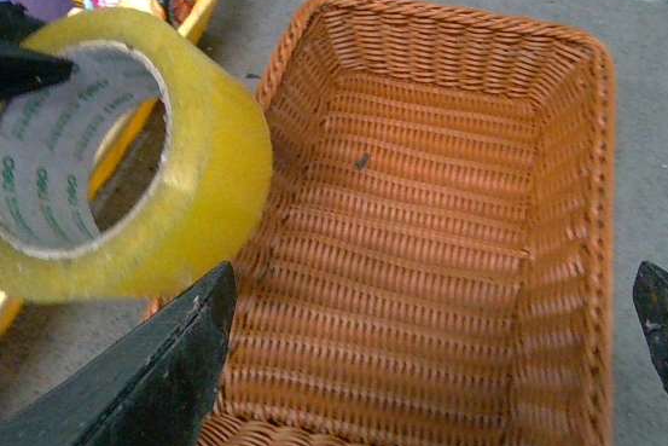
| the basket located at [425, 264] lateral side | Right. |
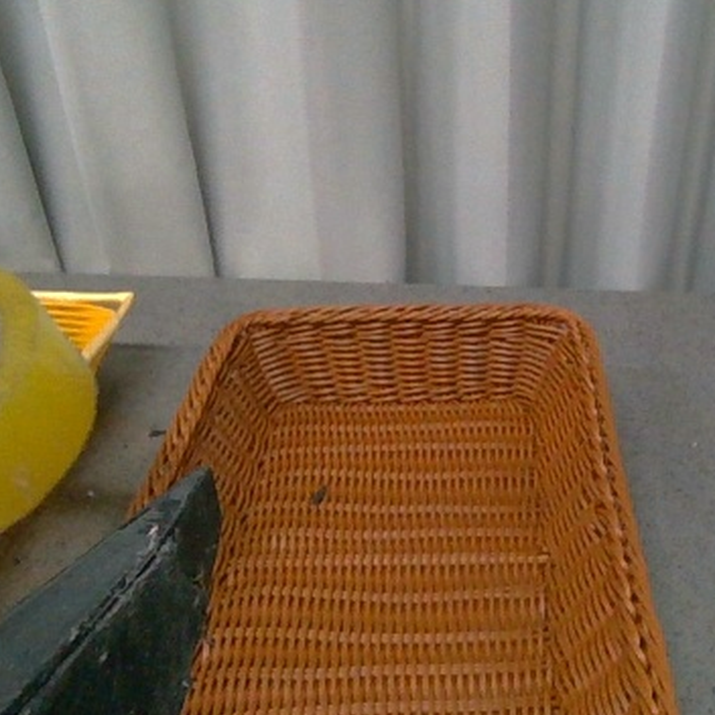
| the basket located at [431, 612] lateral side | Left. |
